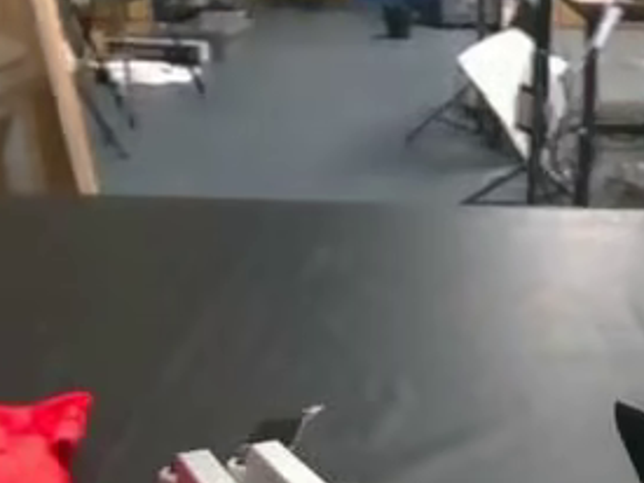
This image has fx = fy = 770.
Between pixel column 511, row 158 and pixel column 403, row 55, the lens is nearest to pixel column 511, row 158.
As far as I can tell, pixel column 478, row 165 is 3.07 m from the camera.
Looking through the camera, pixel column 350, row 144 is about 3.43 m away.
Measured from the camera, the farther of pixel column 76, row 181 and pixel column 455, row 275 is pixel column 76, row 181.
The estimated depth of pixel column 258, row 280 from the camera is 0.52 m.
